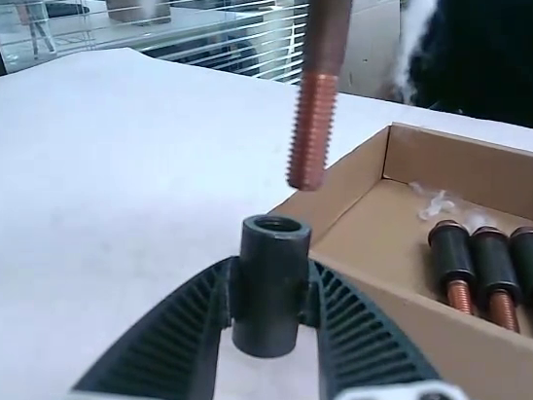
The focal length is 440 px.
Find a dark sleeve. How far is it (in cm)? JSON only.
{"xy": [268, 284], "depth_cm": 11.9}
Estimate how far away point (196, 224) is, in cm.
27.0
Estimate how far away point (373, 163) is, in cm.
29.4
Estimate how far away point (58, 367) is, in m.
0.180
